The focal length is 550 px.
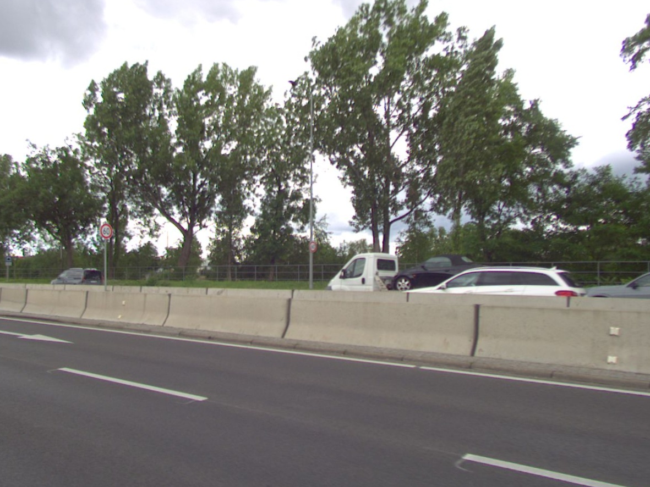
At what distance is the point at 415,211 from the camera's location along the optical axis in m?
39.6

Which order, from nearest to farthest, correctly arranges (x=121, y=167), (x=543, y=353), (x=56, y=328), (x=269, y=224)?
(x=543, y=353) < (x=56, y=328) < (x=269, y=224) < (x=121, y=167)

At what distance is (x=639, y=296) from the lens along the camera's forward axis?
41.3ft

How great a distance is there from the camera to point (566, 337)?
7700mm

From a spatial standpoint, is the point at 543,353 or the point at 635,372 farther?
the point at 543,353

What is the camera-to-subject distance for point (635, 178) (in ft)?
109

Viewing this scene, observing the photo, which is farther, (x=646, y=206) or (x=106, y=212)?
(x=106, y=212)

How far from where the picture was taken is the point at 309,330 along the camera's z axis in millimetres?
9997

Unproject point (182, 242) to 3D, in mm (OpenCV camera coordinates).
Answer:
(-14792, -151, 55529)

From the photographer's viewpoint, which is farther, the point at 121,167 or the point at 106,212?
the point at 106,212

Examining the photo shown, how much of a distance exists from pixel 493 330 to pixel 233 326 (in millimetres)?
5104

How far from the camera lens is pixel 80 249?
2500 inches

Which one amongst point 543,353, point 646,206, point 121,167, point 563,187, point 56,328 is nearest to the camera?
point 543,353

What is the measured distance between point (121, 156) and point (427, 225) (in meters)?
25.3

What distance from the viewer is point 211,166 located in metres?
44.0

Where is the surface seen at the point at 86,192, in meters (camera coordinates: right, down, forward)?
(-19.95, -4.18, 43.97)

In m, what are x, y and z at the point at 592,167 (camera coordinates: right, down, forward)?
(15.34, -4.26, 34.27)

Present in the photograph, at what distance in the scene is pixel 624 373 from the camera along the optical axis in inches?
280

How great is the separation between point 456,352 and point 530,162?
2552 centimetres

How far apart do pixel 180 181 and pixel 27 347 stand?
33.2 m

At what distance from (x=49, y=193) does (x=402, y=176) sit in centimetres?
2729

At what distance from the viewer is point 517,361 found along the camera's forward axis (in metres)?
7.87

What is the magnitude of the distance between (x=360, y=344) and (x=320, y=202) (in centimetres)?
3447
